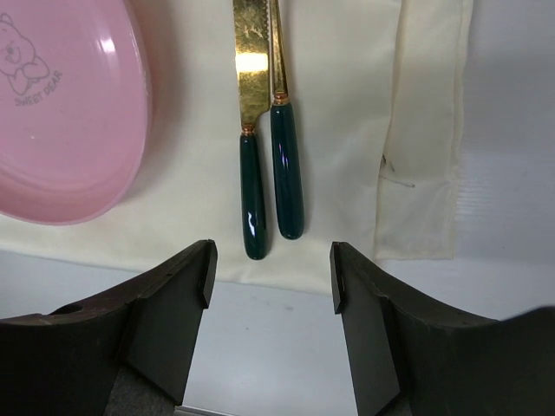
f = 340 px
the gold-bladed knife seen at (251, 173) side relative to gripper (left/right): left
